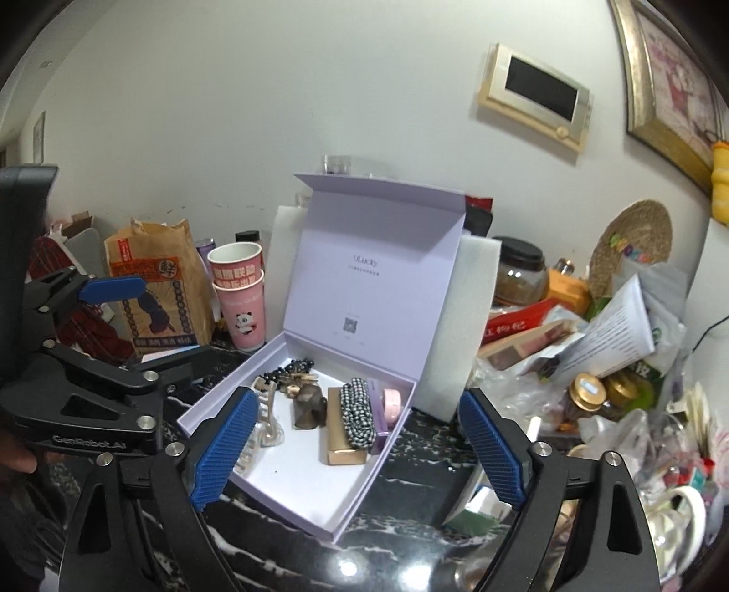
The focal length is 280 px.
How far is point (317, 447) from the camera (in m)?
0.327
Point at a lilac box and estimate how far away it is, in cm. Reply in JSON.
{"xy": [378, 245], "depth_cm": 36.2}
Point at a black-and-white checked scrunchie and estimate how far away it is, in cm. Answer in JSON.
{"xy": [358, 420], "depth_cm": 29.4}
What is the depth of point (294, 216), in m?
0.415
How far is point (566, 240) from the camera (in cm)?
48.1
